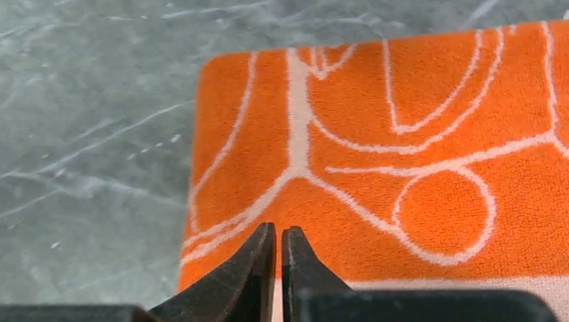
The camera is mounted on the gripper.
Prompt: Could you work out the distance between the surface at (231, 12) and the surface at (297, 168)?
1. 10.7 in
2. 5.6 in
Response: 2

Prompt: Out of the surface at (321, 318) and the surface at (297, 168), which one is the farther away?
1. the surface at (321, 318)
2. the surface at (297, 168)
Response: 2

Prompt: Is the surface at (284, 16) in excess of 20 in from the lens?
1. Yes
2. No
Response: 2

Prompt: Find which of the surface at (537, 267) and the surface at (202, 84) lies farther from the camera.
1. the surface at (537, 267)
2. the surface at (202, 84)
Response: 2

Prompt: Tell me if the surface at (231, 12) is nearer to the camera than 20 in.
1. No
2. Yes
Response: 2

Prompt: the depth at the surface at (258, 164)?
1. 14.5 in
2. 8.7 in
3. 24.4 in
Response: 2

Prompt: Roughly how far is the surface at (202, 84) from the surface at (321, 318) in the actual scene?
1. 8.6 in
2. 16.9 in
3. 33.4 in
Response: 1

